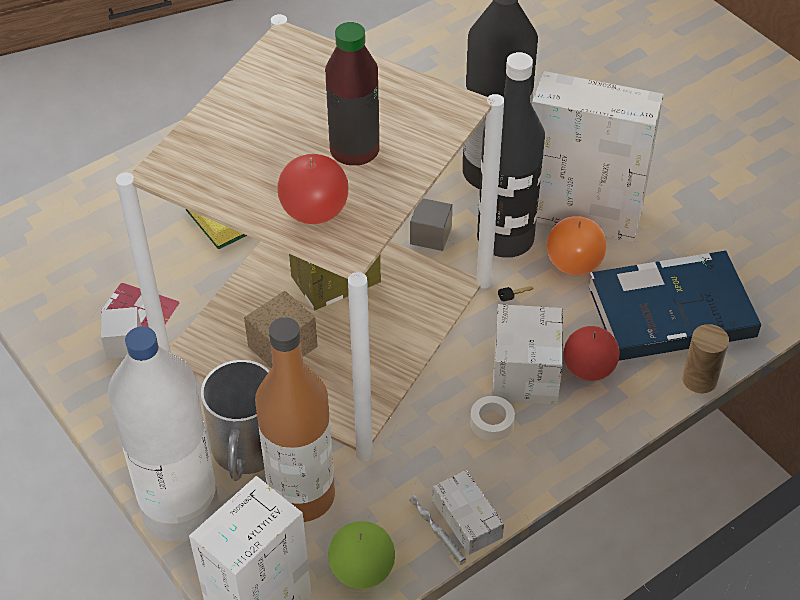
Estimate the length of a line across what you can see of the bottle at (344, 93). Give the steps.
Physical span ≈ 5.2 cm
Edges: (327, 95), (378, 92)
Apparent span = sqrt((378 - 327)^2 + (95 - 92)^2) = 51 px
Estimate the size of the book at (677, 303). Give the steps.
Physical span ≈ 18.6 cm
Edges: (600, 317), (745, 292)
Apparent span = sqrt((745 - 600)^2 + (317 - 292)^2) = 147 px
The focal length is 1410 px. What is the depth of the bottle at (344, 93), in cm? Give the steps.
Distance from the camera = focal length * physical span / apparent span = 1410 * 5.2 / 51 = 143.8 cm
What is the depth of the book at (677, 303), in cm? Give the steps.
Distance from the camera = focal length * physical span / apparent span = 1410 * 18.6 / 147 = 178.4 cm
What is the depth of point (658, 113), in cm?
170.7
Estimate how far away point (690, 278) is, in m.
1.782
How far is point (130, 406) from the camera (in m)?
1.388
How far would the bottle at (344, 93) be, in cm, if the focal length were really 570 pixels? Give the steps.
Distance from the camera = focal length * physical span / apparent span = 570 * 5.2 / 51 = 58.1 cm
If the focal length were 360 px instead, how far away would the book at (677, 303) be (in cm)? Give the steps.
Distance from the camera = focal length * physical span / apparent span = 360 * 18.6 / 147 = 45.6 cm
